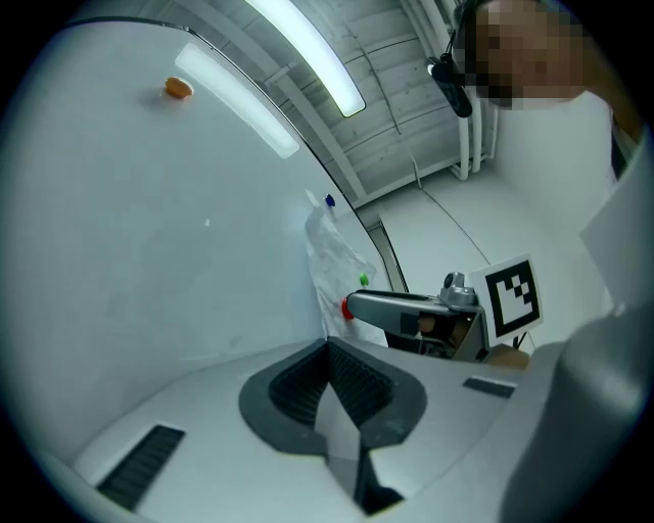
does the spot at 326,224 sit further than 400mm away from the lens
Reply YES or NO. NO
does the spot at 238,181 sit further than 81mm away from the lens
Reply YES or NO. YES
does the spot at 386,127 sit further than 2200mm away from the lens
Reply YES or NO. NO
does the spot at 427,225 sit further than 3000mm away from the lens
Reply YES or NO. NO
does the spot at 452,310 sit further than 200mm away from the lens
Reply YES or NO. NO
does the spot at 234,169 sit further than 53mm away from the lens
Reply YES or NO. YES
